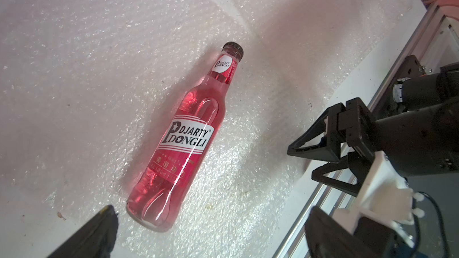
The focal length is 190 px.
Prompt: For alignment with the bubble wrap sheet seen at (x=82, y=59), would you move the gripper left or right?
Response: left

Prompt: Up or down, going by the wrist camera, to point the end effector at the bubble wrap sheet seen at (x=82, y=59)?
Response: up

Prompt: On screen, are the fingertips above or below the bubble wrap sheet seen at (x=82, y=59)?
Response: Below.

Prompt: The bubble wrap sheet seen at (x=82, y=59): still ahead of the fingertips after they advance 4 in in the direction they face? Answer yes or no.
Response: Yes.

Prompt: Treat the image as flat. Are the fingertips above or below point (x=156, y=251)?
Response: Above.

